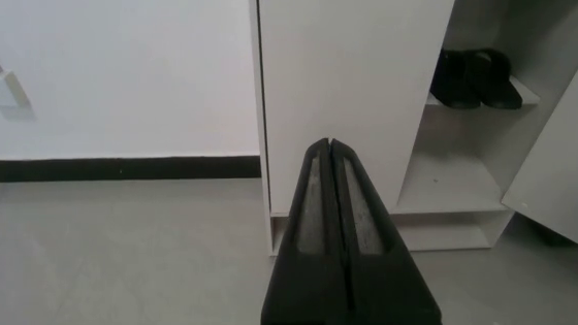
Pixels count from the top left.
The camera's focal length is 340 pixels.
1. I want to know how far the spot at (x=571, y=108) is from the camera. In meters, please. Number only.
0.520
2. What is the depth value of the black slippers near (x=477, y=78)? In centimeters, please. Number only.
61.5
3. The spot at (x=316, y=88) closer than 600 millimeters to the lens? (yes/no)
yes
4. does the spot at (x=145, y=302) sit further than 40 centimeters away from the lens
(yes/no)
yes
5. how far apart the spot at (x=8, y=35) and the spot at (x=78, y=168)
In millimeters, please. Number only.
339
